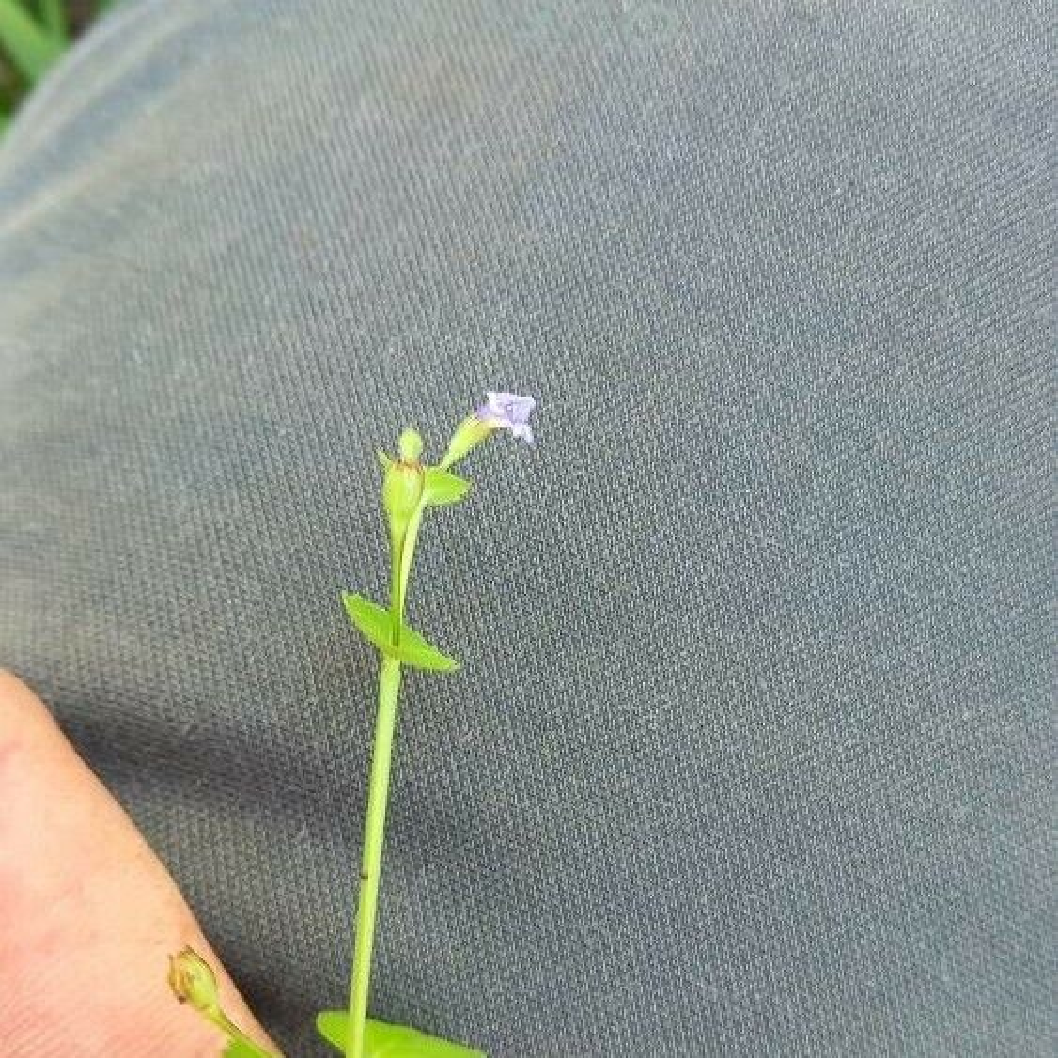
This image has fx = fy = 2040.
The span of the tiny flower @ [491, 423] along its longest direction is 12 millimetres.
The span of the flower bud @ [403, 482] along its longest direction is 10 millimetres.
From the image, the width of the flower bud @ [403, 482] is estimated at 4 millimetres.
